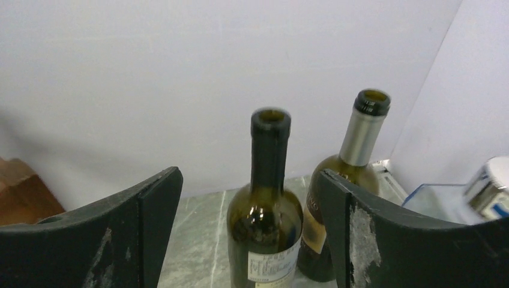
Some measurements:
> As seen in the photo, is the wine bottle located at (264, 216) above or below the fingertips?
below
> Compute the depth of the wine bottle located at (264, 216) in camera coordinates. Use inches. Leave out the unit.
7.9
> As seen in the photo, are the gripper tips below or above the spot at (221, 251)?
above
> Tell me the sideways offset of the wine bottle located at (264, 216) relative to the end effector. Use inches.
0.4 to the right
